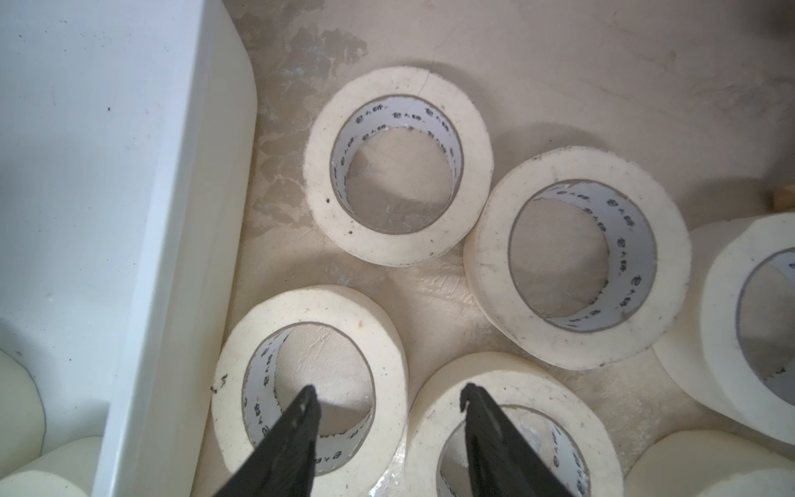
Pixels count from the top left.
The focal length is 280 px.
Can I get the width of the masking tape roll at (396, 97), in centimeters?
Around 11.3cm across.
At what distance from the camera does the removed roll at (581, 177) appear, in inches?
Its depth is about 6.3in.
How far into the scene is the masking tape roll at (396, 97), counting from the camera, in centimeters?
About 17.2cm from the camera.
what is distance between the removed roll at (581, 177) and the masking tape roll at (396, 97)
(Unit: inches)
It comes to 4.6in.
